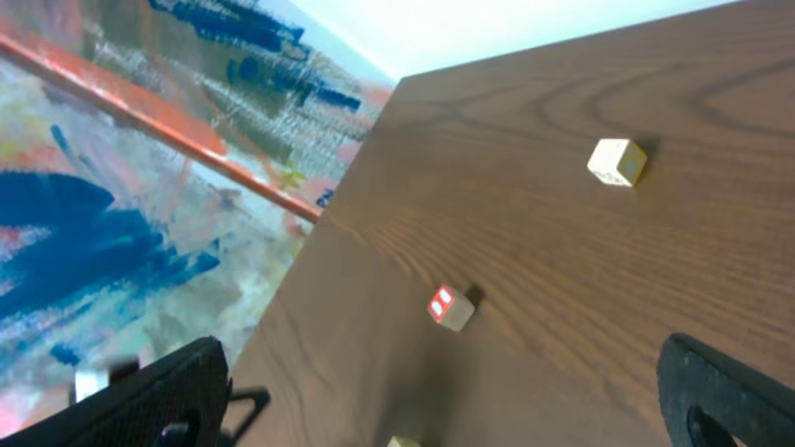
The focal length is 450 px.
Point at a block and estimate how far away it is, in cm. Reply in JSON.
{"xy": [619, 160], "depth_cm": 36.1}
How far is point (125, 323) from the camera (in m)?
1.039
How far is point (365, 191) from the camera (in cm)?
83.5
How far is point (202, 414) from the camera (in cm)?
9.0
